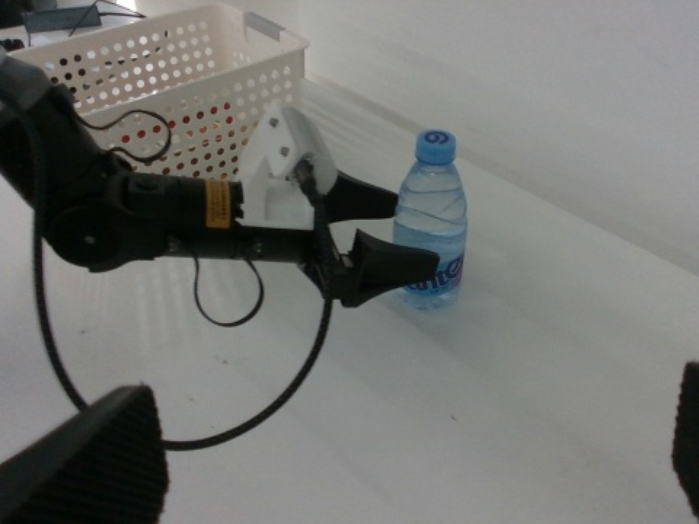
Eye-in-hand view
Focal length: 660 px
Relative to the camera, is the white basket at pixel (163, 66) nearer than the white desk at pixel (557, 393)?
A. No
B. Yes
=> A
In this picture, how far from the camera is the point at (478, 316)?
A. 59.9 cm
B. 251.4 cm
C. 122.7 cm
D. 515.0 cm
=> A
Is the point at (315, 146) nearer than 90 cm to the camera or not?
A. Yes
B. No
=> A
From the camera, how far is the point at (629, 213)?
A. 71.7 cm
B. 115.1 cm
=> A
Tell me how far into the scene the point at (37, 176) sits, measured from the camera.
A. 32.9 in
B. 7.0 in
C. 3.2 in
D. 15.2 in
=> D
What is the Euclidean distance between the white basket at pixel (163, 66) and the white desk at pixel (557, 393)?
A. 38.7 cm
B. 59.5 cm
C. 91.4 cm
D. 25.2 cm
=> B
